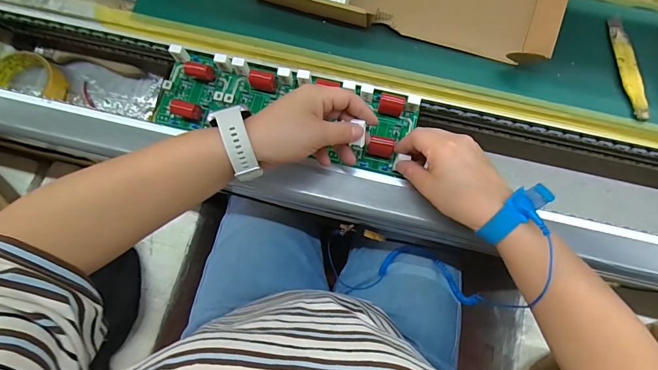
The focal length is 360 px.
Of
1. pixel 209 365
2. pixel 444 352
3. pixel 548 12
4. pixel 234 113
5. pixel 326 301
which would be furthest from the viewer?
pixel 444 352

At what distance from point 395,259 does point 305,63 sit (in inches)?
11.66

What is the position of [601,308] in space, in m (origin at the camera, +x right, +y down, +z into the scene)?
(0.219, 0.099, 0.285)

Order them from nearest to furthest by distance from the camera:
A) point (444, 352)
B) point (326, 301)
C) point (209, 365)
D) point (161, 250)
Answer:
point (209, 365), point (326, 301), point (444, 352), point (161, 250)

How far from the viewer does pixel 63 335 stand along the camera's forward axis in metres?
0.263

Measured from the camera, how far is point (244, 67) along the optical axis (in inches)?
16.23

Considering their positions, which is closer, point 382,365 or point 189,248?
point 382,365

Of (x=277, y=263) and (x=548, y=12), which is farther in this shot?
(x=277, y=263)

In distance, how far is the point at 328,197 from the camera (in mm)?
384

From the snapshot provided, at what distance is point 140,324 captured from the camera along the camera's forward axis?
575 mm

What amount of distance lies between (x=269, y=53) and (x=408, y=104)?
6.80 inches

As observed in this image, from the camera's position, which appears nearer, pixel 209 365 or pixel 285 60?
pixel 209 365

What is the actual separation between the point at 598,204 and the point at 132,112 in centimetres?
65.7

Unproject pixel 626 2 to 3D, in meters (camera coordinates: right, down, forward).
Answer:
(0.360, -0.220, 0.424)

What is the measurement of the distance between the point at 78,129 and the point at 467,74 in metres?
0.445

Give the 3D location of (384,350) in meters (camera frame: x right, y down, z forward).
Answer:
(0.043, 0.126, 0.278)

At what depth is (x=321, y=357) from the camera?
0.265m

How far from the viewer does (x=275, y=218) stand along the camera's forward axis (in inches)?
21.52

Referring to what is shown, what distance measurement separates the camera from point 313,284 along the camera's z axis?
54.5cm

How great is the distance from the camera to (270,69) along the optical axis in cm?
43.3

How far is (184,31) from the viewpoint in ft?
1.425

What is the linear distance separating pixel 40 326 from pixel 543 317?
15.17 inches

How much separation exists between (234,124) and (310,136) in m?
0.062
